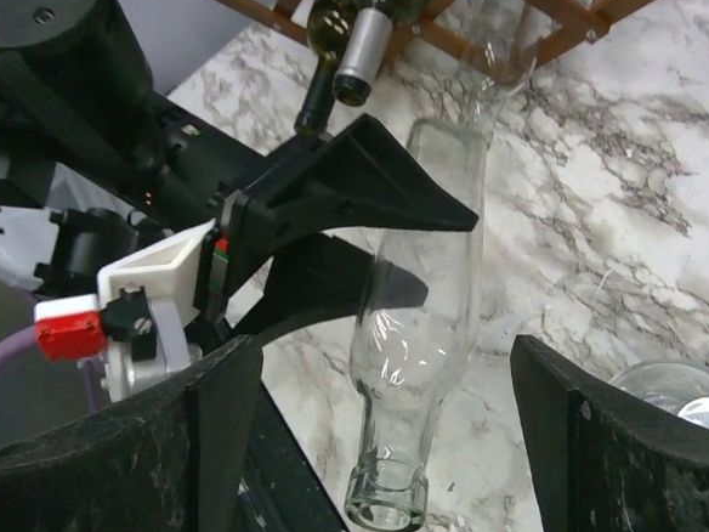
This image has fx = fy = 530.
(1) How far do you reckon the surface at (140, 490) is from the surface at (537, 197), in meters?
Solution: Looks like 0.446 m.
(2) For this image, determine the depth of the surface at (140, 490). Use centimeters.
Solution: About 8.4 cm.
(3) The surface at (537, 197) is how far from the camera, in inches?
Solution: Roughly 18.5 in from the viewpoint.
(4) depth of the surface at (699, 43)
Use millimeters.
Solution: Maybe 457 mm.
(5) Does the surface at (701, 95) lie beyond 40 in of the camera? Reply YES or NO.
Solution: NO.
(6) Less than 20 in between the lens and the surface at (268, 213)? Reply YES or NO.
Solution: YES.
